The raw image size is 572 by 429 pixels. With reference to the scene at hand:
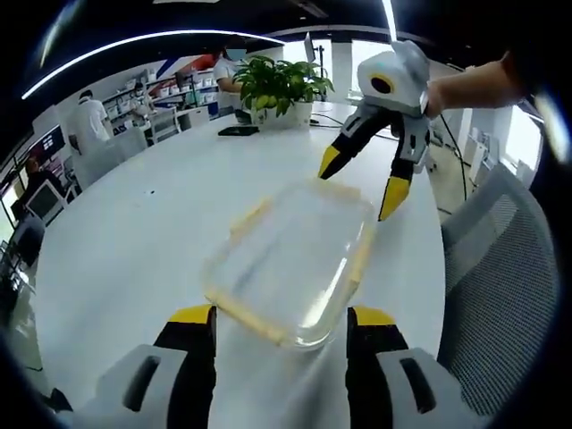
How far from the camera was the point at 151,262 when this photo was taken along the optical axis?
0.223 metres

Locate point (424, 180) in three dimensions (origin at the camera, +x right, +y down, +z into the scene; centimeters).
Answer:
(36.4, -10.4, 38.1)

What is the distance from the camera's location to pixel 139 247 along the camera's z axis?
0.805 ft

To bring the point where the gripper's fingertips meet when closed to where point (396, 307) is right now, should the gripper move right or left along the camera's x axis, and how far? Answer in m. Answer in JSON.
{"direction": "right", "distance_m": 0.128}

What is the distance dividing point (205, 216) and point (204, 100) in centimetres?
536.7

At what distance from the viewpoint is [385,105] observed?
0.163 meters

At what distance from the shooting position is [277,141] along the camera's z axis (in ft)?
1.867

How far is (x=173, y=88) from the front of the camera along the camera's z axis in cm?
351.5

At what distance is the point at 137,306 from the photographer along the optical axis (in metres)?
0.168

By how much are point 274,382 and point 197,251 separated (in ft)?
0.625

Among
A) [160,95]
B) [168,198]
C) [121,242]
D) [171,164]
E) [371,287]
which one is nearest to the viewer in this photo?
[371,287]

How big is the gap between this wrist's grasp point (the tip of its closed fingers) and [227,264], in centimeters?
11.2

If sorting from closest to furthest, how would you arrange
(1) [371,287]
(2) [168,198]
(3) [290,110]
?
(1) [371,287], (2) [168,198], (3) [290,110]

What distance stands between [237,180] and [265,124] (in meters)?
0.458

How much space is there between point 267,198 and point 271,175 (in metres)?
0.085

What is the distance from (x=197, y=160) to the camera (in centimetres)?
49.4

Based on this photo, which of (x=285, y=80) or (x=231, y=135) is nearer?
(x=285, y=80)

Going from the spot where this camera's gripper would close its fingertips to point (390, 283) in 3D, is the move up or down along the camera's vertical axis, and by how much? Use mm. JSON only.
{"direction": "down", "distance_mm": 24}

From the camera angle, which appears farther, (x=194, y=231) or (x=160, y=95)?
(x=160, y=95)

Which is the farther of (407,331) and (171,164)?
(171,164)

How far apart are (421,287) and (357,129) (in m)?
0.212

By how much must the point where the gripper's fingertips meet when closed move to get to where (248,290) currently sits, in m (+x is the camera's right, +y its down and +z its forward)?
(-0.035, 0.024, 0.070)

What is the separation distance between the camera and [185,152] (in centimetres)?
57.3

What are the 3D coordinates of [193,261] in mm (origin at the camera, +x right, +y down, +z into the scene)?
(-119, 53, 227)

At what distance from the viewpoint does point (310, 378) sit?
0.123 meters

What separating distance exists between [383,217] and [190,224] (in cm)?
27.5

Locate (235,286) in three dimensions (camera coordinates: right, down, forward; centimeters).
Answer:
(-5.3, 7.1, 19.5)
